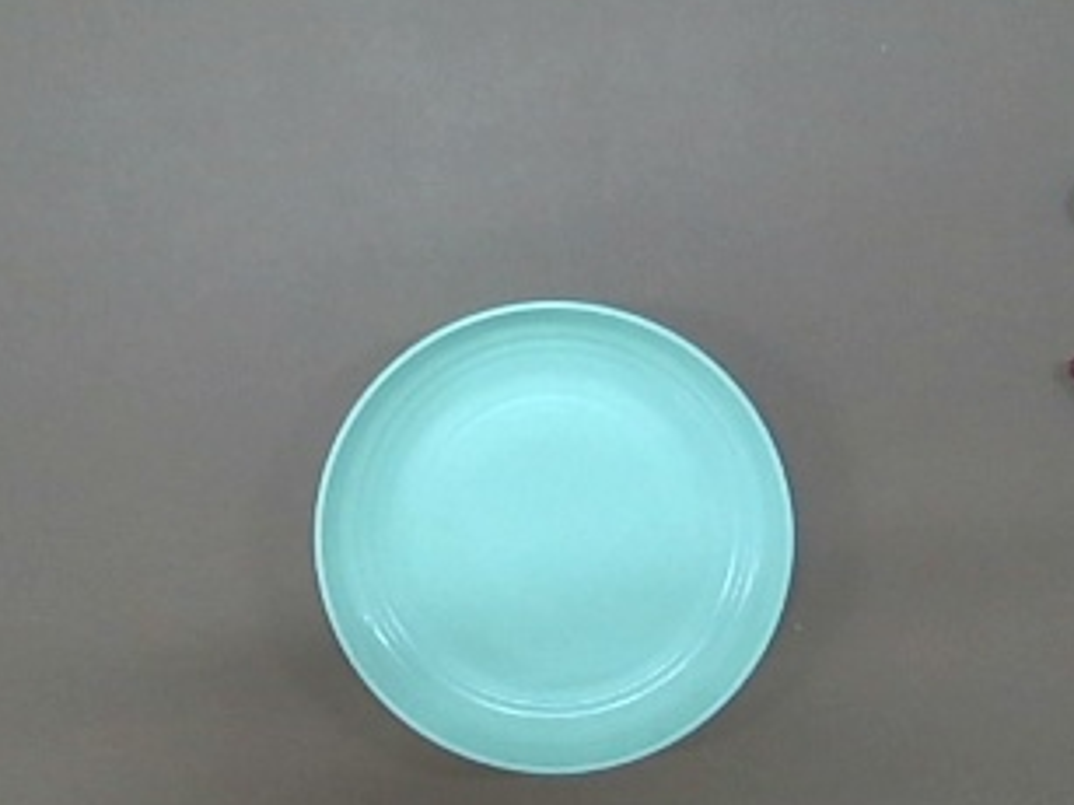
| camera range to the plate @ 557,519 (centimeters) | 57.9 |
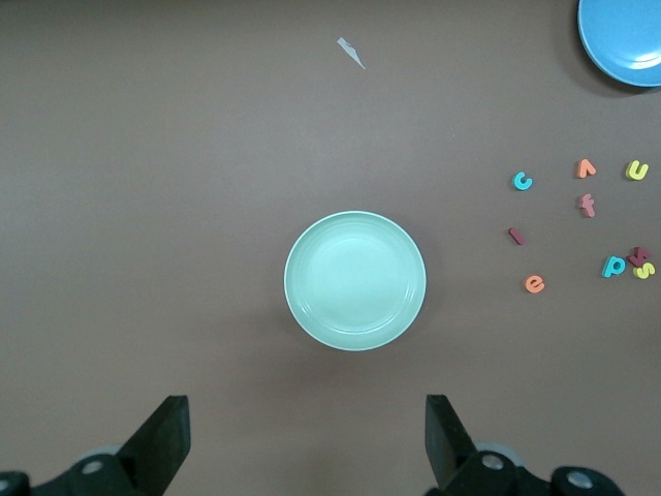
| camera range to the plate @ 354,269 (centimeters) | 57.6 |
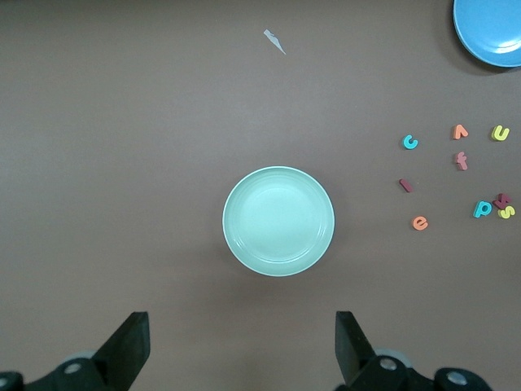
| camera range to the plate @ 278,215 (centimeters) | 57.6 |
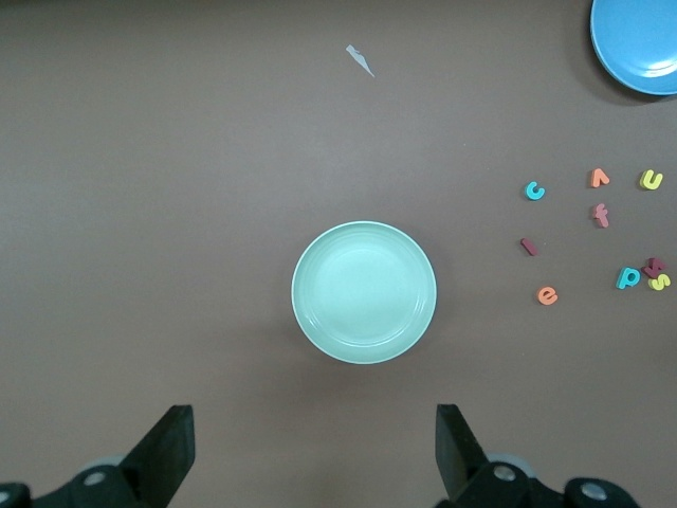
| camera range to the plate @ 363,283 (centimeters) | 57.8 |
